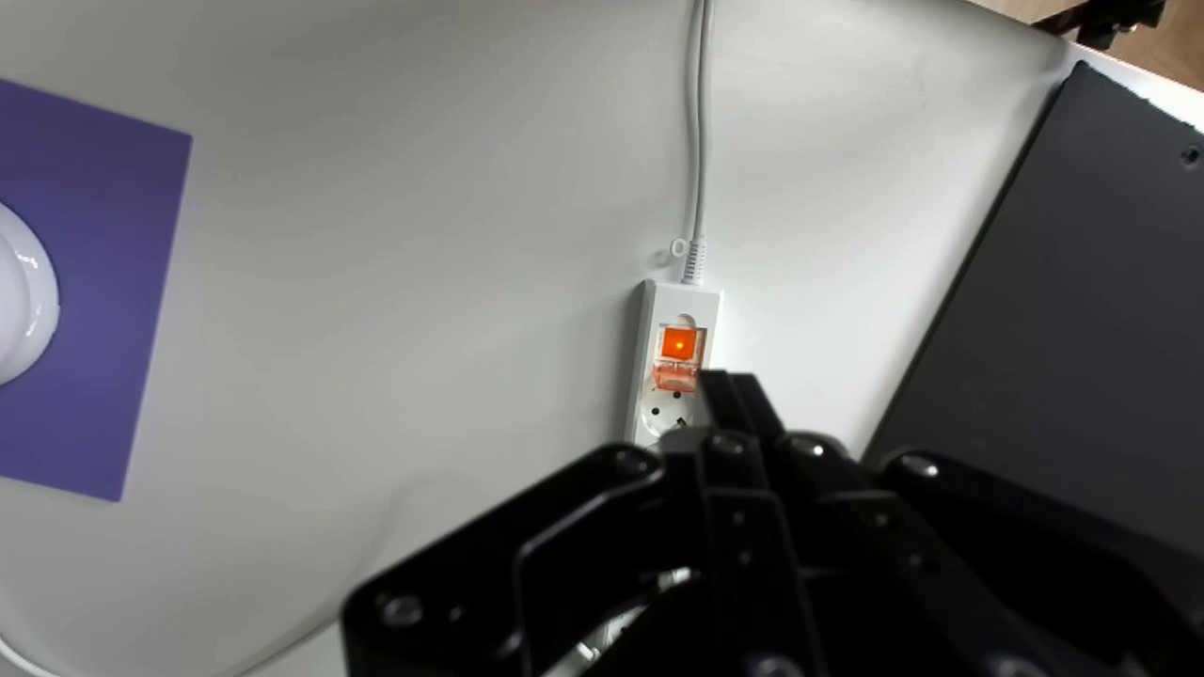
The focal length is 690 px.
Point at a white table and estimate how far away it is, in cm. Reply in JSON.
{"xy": [404, 234], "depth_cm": 46.3}
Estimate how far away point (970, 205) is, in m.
0.496
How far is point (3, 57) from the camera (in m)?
0.419
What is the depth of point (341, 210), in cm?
45.5
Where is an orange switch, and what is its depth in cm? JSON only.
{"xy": [678, 344], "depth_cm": 46.4}
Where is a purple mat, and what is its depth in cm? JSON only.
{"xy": [113, 302], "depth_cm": 45.2}
